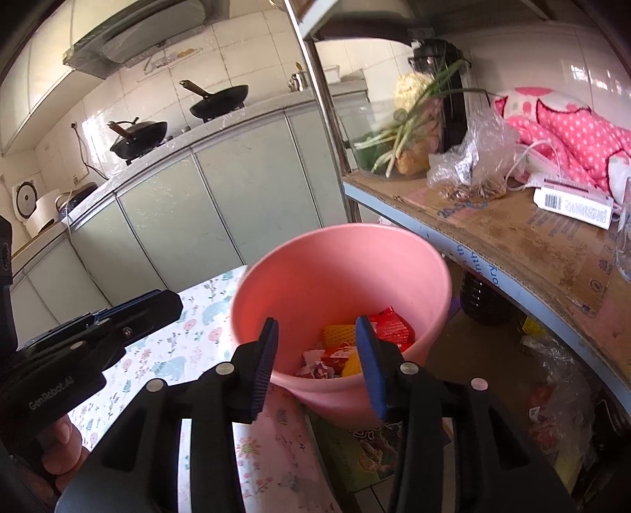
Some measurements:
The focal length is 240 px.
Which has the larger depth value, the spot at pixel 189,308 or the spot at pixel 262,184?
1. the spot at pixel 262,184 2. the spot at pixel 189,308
1
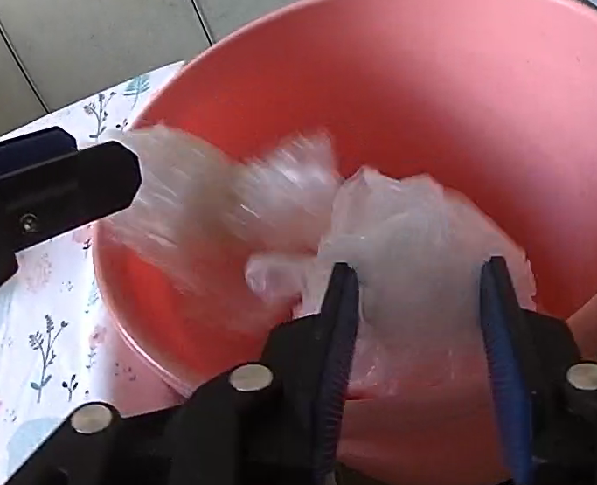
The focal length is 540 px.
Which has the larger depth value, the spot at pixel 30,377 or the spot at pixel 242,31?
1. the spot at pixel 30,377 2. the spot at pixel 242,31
2
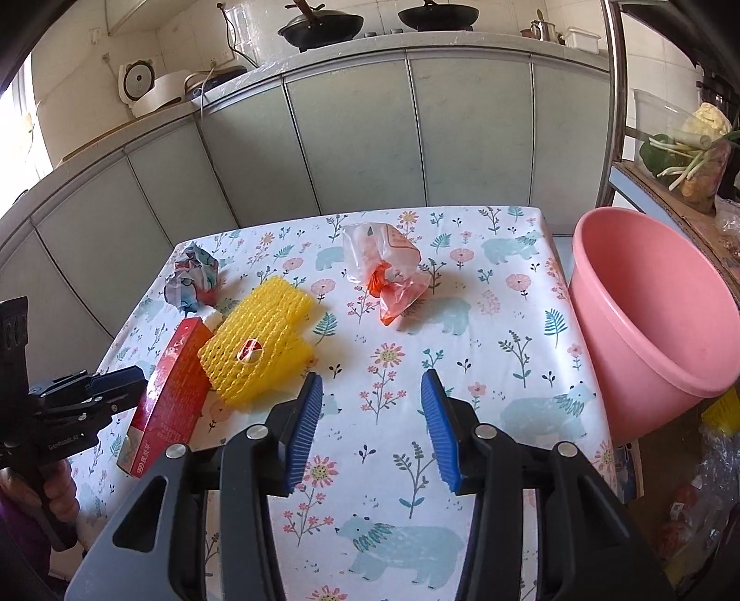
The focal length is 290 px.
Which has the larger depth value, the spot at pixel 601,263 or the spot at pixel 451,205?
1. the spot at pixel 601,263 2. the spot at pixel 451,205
2
